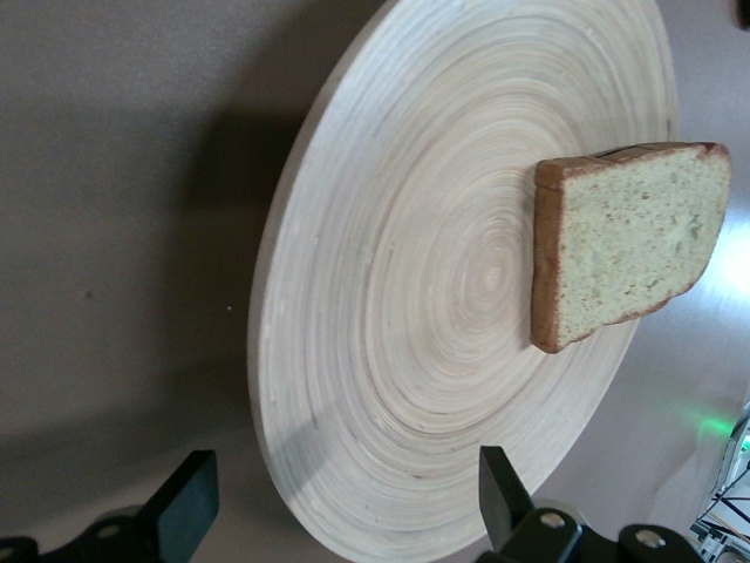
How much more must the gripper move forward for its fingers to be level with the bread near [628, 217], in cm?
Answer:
Roughly 10.9 centimetres.
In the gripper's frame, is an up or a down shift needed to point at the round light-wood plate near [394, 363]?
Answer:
Up.
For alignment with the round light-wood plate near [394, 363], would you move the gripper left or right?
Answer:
Right.
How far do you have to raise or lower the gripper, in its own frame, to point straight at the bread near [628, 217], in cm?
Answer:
9.3 centimetres up.
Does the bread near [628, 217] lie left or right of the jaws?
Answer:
Right.
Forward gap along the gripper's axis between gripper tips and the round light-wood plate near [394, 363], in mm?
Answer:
Roughly 53 millimetres.
